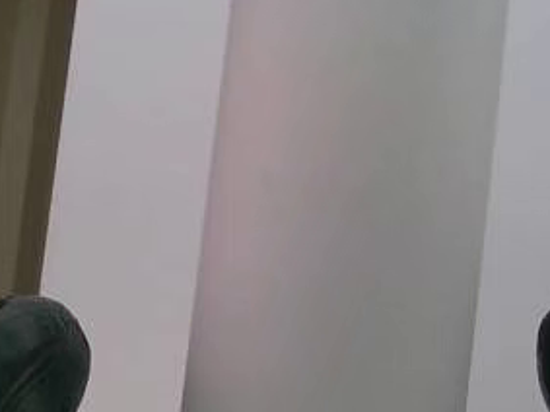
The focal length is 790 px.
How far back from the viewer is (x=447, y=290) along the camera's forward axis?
0.300 ft

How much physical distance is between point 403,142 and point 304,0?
0.02m

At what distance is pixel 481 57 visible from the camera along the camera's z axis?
9.5cm

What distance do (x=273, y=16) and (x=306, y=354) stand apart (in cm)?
3.9

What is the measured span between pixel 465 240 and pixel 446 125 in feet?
0.04

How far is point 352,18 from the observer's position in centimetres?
9.1

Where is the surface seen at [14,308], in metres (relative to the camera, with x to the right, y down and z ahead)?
(-0.031, 0.012, 0.093)

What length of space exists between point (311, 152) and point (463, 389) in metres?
0.03

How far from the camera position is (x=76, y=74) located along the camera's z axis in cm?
63.2

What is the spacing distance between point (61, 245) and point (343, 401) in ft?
1.80

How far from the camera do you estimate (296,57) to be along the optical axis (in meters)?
0.09

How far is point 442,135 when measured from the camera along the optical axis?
0.09 meters

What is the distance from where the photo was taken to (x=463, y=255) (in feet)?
0.30

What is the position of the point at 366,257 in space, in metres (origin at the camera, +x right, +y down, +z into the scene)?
(0.010, 0.006, 0.090)

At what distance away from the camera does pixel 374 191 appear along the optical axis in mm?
90

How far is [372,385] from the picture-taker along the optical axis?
0.09 meters

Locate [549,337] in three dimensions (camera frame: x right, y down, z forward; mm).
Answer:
(35, 17, 101)
